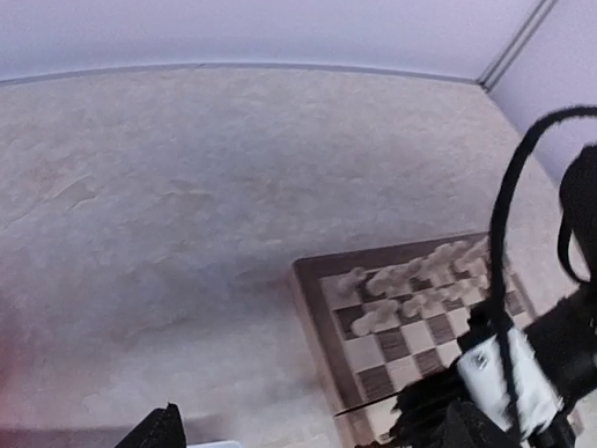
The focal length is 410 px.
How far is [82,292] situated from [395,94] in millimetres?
549

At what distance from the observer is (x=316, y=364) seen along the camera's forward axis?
349mm

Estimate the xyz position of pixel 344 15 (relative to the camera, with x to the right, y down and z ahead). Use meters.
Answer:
(0.069, -0.323, 0.577)

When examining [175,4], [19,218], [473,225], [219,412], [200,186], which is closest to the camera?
[219,412]

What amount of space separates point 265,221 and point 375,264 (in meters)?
0.120

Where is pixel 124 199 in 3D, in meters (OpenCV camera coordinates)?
(-0.173, -0.024, 0.382)

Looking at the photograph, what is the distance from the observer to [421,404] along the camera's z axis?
0.480 feet

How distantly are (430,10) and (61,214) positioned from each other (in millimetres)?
641

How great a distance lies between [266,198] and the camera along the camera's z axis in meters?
0.439

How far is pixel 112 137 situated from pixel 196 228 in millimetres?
151

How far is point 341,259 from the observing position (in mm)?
392

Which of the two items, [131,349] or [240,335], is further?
[240,335]

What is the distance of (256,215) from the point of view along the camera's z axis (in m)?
0.422

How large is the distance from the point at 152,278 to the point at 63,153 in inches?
7.06

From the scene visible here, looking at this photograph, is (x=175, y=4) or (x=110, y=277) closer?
(x=110, y=277)

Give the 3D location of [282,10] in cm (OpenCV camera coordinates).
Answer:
(-2.4, -30.6, 53.5)

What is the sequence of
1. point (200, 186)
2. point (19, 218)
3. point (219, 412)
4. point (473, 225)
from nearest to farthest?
1. point (219, 412)
2. point (19, 218)
3. point (200, 186)
4. point (473, 225)

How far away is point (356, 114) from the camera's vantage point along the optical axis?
576 mm

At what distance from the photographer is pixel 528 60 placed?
0.750m

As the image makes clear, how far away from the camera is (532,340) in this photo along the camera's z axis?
0.616 ft

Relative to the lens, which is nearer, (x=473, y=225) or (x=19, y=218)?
(x=19, y=218)

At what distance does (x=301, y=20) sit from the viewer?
22.04 inches
